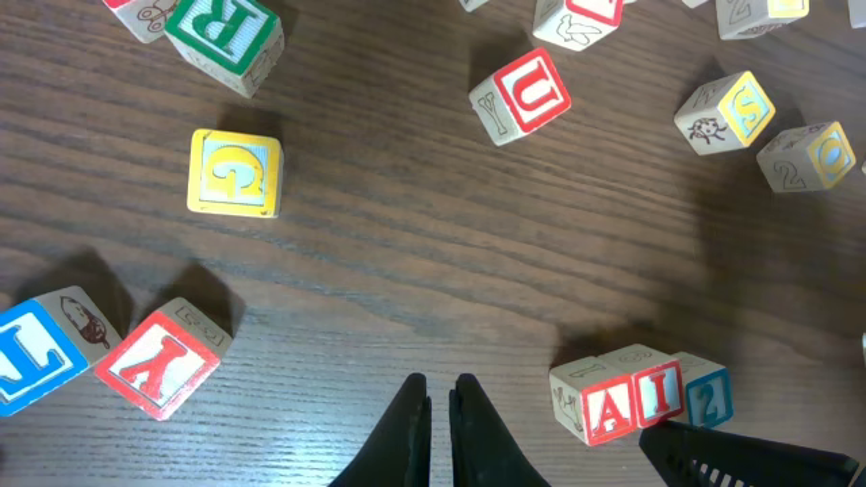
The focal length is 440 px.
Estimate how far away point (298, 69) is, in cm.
19.4
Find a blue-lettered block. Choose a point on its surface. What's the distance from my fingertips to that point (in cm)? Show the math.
Where the fingertips would meet: pixel (431, 399), depth ~ 9.5 cm
Blue-lettered block: pixel (58, 336), depth ~ 14.8 cm
Forward = object depth - fingertip depth = 14.8 - 9.5 = 5.3 cm
Right of the fingertips ~ -12.8 cm
Down from the fingertips ~ -0.2 cm
Total distance = sqrt(forward**2 + right**2 + down**2) = sqrt(5.3**2 + (-12.8)**2 + (-0.2)**2) = 13.9 cm
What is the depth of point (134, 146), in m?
0.178
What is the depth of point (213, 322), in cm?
18.6
